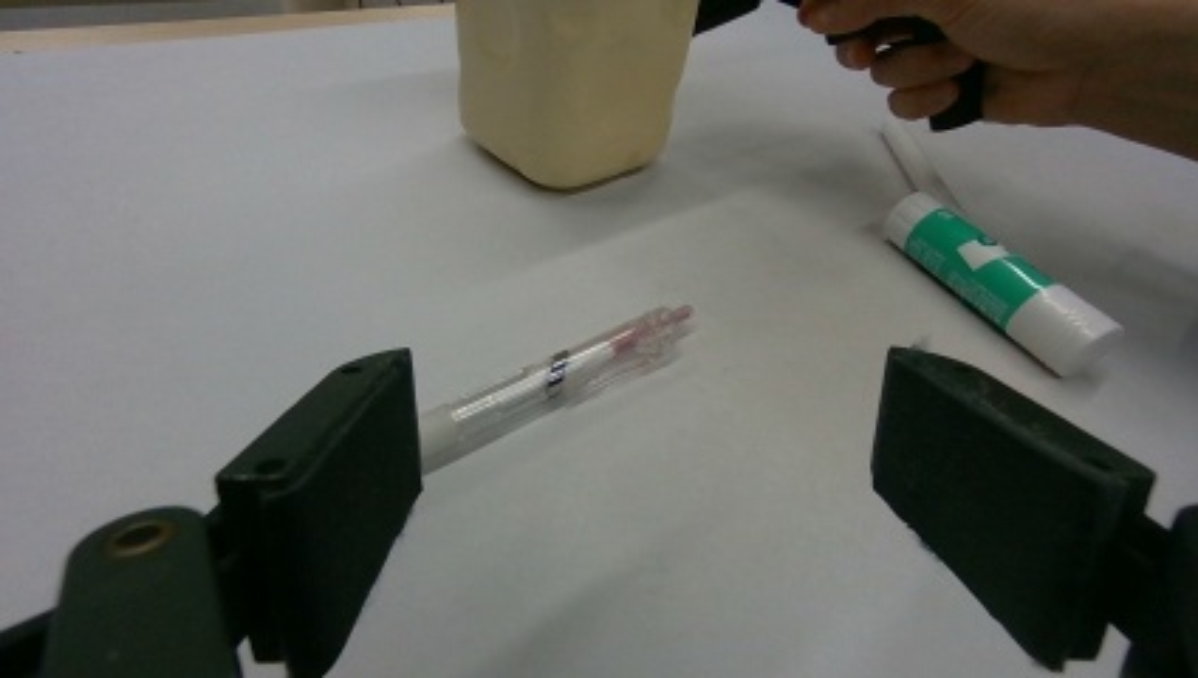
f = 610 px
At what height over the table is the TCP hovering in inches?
2.5 inches
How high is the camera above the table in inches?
5.6 inches
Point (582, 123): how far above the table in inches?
1.5 inches
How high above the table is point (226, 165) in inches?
0.0 inches
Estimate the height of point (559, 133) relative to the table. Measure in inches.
1.3 inches
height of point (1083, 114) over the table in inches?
2.7 inches
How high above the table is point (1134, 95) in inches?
3.2 inches
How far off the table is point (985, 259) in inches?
0.9 inches
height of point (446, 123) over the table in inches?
0.0 inches
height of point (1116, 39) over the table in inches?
3.9 inches
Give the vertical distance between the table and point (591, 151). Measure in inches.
0.9 inches
